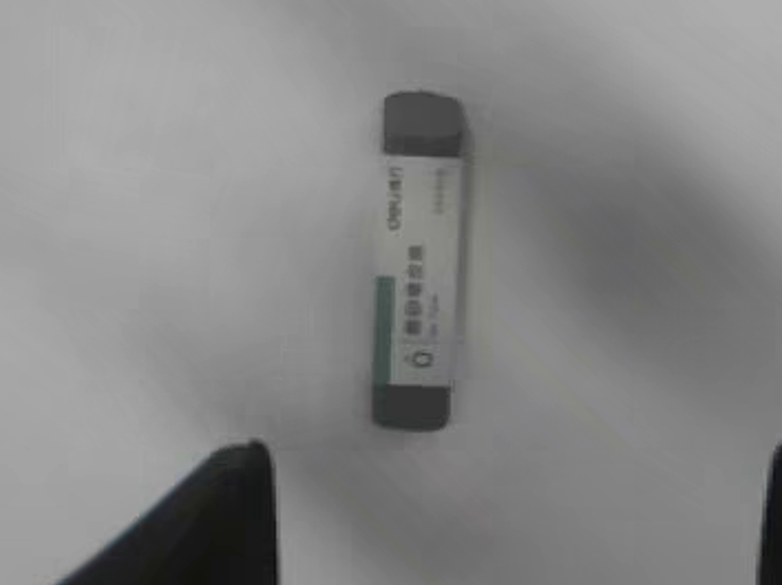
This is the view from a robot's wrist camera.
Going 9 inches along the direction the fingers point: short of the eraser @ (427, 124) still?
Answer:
no
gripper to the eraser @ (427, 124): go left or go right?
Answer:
Easy: left.
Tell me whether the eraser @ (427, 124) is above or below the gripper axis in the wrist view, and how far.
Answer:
It's 0.7 inches up.
